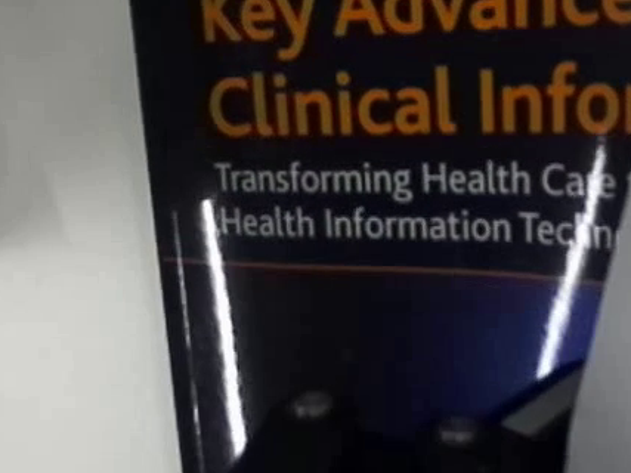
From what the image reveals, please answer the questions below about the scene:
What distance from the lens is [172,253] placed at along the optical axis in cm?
20.5

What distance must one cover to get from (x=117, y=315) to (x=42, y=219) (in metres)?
0.027

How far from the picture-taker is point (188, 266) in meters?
0.204

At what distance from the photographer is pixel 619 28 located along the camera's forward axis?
0.158 m

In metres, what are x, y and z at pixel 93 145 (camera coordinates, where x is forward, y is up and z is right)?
(0.221, 0.019, -0.046)

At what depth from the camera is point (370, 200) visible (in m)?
0.183

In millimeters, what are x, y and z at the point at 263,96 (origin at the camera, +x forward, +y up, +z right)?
(188, 26, -9)

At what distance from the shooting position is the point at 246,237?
196 mm

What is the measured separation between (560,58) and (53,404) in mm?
145

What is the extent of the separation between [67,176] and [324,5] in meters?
0.077

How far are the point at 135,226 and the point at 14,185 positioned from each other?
0.032 meters

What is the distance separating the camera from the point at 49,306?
9.30 inches

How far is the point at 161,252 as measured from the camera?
206 mm

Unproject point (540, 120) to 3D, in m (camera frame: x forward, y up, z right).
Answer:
(0.166, 0.019, 0.038)

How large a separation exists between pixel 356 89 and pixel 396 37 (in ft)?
0.039

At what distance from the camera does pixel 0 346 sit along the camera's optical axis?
24.5cm

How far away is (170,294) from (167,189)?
2.1 centimetres

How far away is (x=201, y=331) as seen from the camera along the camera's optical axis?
205 millimetres
